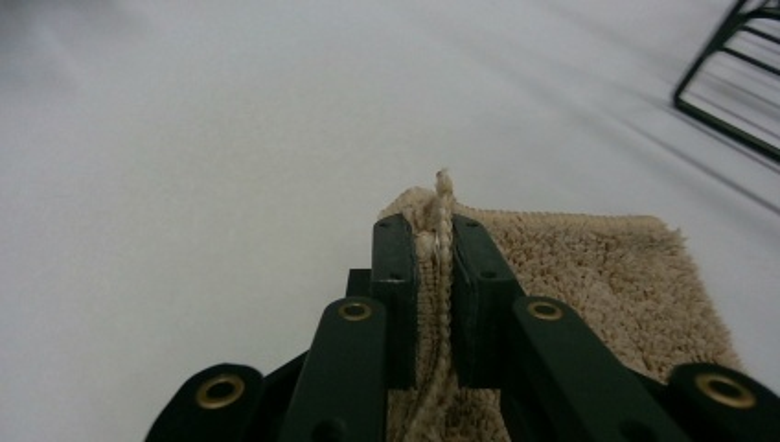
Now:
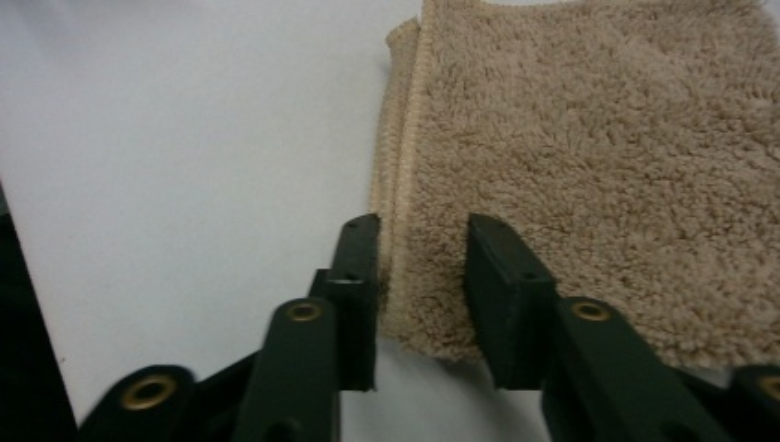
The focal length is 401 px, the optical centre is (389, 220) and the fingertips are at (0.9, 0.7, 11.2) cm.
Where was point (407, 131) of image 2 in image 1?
[194, 219]
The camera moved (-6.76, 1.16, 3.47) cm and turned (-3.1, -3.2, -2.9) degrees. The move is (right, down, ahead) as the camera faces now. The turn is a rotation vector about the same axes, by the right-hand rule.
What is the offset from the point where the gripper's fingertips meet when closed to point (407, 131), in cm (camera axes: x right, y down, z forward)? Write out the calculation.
In image 1: (194, 219)
Lens distortion: small
Without the rotation = (194, 219) rotated by (3.1, 3.2, 2.9) degrees = (221, 188)
Disparity in x = 221 - 407 = -186 px
Pixels from centre = 221 - 389 = -168 px
Depth = (focal length * move right - pixels from centre * move ahead) / disparity = (401 * (-6.76) - (-168) * 3.47) / (-186) = (-2710.76 - (-582.96)) / (-186) = -2127.8 / (-186) = 11.4 cm
Right of the camera = (x - centre x) * depth / focal length = (407 - 389) * 11.4 / 401 = 0.5 cm
Down from the camera = (y - centre y) * depth / focal length = (131 - 220) * 11.4 / 401 = -2.5 cm
From the fingertips = (right, down, depth) - fingertips = (0.5, -2.5, 11.4) - (0.9, 0.7, 11.2) = (-0.4, -3.2, 0.2) cm
If I closed now, would that point be between the fingertips? no
